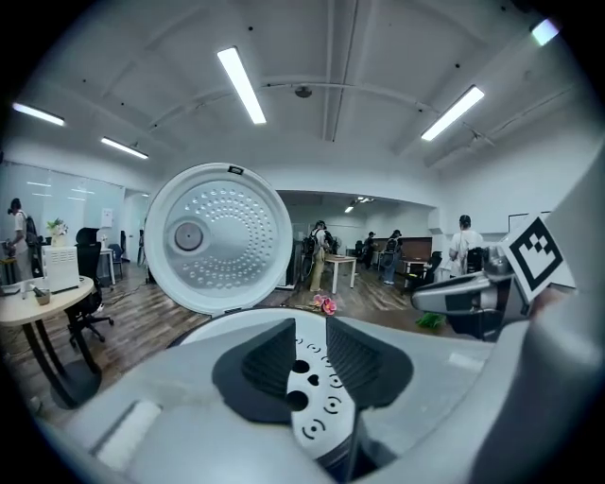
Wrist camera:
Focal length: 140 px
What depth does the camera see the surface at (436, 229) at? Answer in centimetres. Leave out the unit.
269.0

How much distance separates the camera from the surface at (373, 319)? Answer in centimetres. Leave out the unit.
58.6

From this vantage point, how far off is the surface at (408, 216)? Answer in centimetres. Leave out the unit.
398.0

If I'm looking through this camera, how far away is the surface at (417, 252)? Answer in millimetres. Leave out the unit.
3552

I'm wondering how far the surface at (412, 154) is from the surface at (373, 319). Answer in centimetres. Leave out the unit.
386.7

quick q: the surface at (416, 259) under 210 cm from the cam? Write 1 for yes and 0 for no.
0

